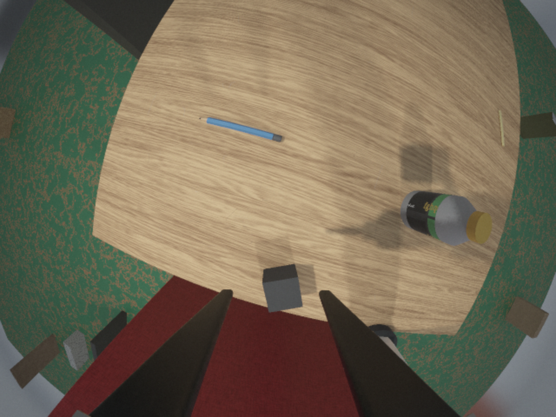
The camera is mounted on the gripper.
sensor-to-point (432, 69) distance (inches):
10
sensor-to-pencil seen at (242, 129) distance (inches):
10
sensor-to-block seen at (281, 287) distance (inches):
9
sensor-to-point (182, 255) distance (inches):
11
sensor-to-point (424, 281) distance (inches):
11
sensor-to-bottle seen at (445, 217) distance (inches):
7
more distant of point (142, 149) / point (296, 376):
point (296, 376)
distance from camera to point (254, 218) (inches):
11
